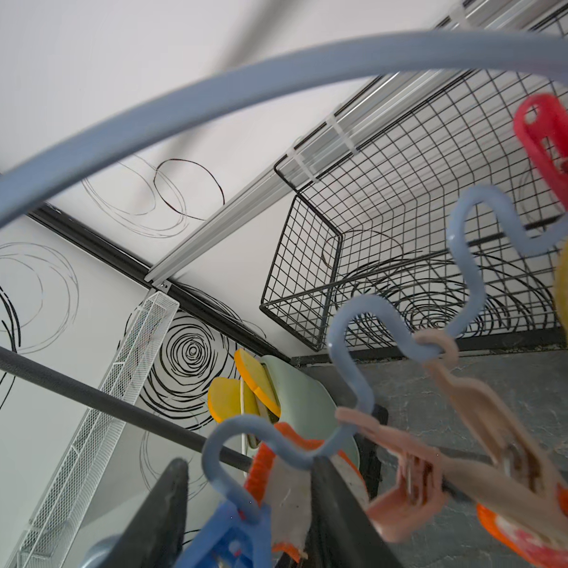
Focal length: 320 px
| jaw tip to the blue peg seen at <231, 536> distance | 19 millimeters. |
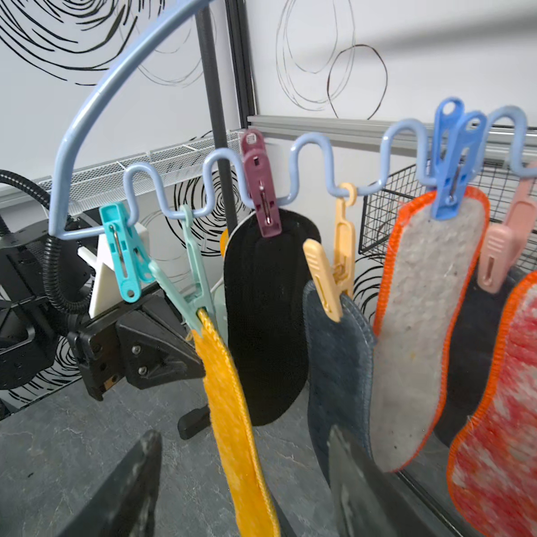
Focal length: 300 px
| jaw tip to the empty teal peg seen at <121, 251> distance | 132 millimeters. |
